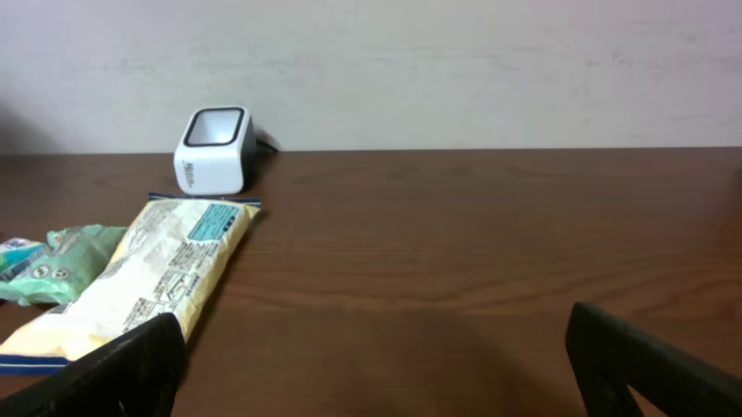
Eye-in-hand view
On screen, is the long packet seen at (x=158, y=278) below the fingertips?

No.

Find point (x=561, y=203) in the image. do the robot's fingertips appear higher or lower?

The robot's fingertips are lower in the image.

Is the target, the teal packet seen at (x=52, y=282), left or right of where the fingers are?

Left, judging by the image.

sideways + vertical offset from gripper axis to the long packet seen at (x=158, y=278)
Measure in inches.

Aligning the claw with the long packet seen at (x=158, y=278) in the gripper's frame takes 7.1 in to the left and 4.6 in down.

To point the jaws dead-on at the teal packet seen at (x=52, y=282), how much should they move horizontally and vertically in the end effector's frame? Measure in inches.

The gripper should go 10.7 in to the left and 4.7 in down.

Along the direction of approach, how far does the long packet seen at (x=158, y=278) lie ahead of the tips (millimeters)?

I'd say 192 mm.

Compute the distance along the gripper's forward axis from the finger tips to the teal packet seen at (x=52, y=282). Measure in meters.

Around 0.190 m to go.

